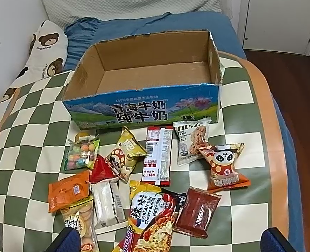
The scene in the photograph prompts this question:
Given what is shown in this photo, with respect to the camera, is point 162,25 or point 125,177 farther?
point 162,25

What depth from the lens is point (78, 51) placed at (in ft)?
4.602

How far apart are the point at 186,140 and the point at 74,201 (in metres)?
0.266

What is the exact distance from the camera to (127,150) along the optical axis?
44.2 centimetres

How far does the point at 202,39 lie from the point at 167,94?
0.789 ft

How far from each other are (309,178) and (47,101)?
1.400m

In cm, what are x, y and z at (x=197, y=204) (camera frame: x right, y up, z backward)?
(7.7, -14.2, -37.4)

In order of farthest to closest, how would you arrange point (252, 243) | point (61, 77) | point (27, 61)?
1. point (27, 61)
2. point (61, 77)
3. point (252, 243)

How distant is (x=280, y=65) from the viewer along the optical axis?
1.758 m

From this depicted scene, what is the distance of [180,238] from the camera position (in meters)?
0.359

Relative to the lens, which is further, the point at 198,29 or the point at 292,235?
the point at 198,29

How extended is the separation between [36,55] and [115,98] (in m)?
1.239

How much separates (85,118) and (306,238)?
120.6 centimetres

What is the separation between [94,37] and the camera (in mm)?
1486

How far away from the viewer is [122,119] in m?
0.473

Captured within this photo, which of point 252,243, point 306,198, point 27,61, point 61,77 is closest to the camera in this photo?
point 252,243

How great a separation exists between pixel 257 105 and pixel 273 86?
4.499 ft

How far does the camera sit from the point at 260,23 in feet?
5.513

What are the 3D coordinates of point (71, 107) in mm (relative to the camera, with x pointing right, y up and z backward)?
(-179, 44, -446)

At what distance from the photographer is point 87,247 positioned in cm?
36.4

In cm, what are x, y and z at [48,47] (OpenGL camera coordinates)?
(-74.4, 57.9, -133.0)

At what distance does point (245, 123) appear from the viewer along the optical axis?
0.440m

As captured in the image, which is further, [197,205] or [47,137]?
[47,137]
